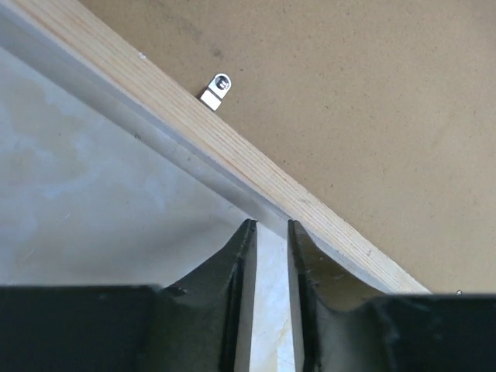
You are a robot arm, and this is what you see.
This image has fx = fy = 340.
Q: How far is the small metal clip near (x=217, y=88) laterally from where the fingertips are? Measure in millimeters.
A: Best guess: 22 millimeters left.
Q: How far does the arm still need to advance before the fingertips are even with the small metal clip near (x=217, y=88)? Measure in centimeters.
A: Around 3.7 centimeters forward.
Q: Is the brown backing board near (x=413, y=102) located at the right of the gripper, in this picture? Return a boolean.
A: True
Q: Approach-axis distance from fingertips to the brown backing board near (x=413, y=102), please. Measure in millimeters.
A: Approx. 84 millimeters.
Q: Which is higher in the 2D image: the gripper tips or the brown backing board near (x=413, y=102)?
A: The brown backing board near (x=413, y=102) is higher in the 2D image.
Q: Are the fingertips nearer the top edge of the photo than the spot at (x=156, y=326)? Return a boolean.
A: True.
